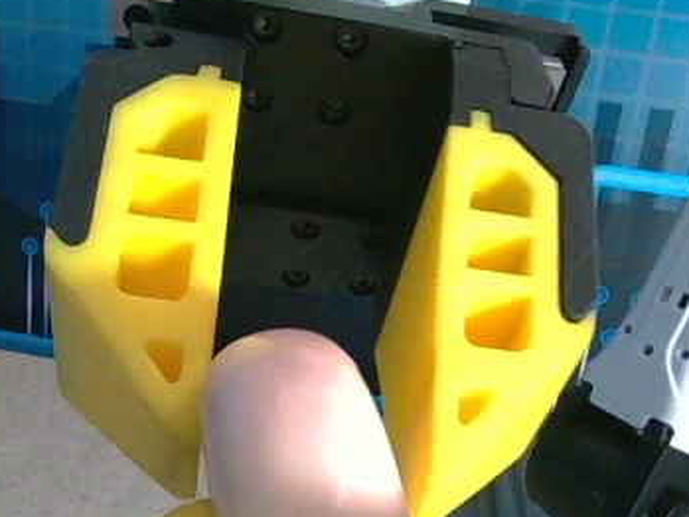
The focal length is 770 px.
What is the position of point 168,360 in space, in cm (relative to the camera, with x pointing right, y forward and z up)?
(-2.4, 10.5, -1.4)

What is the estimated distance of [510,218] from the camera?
0.410 ft

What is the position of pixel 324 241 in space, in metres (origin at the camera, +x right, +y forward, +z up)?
(-0.005, 0.173, 0.004)

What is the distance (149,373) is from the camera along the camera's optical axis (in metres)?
0.102

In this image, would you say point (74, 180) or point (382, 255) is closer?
point (74, 180)

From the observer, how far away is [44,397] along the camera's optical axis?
649 mm

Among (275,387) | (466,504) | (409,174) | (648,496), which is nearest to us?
(275,387)

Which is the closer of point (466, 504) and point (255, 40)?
point (255, 40)

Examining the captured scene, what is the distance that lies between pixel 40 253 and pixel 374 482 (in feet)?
2.508

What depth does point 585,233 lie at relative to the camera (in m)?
0.127

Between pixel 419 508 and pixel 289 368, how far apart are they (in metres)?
0.037

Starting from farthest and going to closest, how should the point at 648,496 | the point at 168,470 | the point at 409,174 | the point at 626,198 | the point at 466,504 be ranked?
the point at 626,198 → the point at 466,504 → the point at 648,496 → the point at 409,174 → the point at 168,470

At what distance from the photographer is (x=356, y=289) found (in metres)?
0.182

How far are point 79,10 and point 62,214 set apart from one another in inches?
26.31

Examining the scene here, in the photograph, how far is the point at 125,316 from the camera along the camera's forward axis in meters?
0.105

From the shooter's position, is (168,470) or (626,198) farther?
(626,198)

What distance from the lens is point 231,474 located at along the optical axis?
0.076m

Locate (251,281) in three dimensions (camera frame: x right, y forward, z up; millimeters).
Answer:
(-22, 178, -5)

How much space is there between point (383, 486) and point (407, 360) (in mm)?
50

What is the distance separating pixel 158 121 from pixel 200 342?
40 mm

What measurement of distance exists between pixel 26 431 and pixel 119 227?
0.556 metres

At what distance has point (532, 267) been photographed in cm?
12.2

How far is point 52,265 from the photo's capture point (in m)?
0.108
